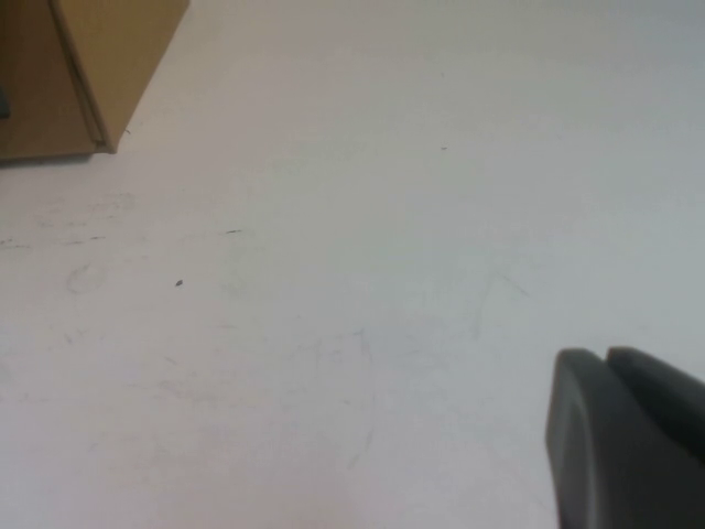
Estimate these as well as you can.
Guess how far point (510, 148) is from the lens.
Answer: The depth of point (510, 148) is 41.8 centimetres.
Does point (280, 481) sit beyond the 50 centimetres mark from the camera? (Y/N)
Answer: N
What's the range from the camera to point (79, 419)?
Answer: The camera is separated from point (79, 419) by 28.5 centimetres.
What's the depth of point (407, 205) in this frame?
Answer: The distance from the camera to point (407, 205) is 38.2 centimetres.
